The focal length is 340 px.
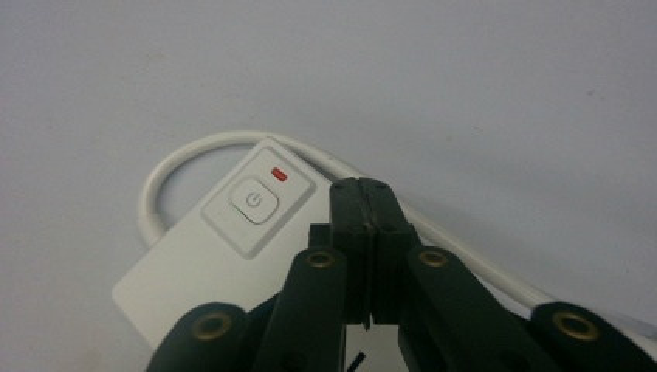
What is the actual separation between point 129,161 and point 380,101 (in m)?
0.131

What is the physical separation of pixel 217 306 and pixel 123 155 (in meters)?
0.143

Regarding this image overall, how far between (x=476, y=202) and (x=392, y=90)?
0.069m

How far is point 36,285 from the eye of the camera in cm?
15.0

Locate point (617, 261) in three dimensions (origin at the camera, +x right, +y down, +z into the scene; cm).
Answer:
(11.8, 3.1, 13.6)

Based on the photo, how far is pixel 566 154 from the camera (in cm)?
15.4

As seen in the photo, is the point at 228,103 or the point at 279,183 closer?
the point at 279,183

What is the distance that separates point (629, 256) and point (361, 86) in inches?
5.46

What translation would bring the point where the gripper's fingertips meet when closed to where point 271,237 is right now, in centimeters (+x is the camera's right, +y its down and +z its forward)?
(-2.9, 1.3, 1.2)

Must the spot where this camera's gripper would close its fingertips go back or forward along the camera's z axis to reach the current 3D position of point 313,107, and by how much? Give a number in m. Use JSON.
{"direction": "forward", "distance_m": 0.061}

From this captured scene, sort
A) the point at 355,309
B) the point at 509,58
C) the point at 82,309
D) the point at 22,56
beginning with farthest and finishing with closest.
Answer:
the point at 22,56 > the point at 509,58 > the point at 82,309 > the point at 355,309

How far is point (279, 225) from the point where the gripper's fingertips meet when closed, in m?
0.031

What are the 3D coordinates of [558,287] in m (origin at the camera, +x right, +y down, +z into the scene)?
(0.093, 0.041, 0.134)

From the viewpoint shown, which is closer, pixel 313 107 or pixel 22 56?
pixel 313 107

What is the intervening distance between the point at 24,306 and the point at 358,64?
19.4cm

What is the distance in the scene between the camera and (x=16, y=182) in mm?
170

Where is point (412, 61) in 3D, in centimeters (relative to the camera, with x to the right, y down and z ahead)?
(4.5, -6.6, 17.9)

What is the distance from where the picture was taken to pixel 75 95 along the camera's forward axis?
0.188 metres

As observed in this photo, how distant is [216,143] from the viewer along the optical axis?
163 millimetres

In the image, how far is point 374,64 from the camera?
0.590ft

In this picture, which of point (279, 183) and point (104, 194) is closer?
point (279, 183)

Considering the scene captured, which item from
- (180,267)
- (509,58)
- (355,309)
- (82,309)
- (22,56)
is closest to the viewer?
(355,309)

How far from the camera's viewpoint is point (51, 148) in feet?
0.578

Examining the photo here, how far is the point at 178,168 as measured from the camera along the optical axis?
0.542ft

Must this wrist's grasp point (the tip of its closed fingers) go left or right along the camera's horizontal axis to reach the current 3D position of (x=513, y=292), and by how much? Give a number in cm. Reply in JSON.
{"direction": "right", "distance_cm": 5.7}

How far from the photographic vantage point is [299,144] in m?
0.159

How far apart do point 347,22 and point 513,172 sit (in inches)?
4.75
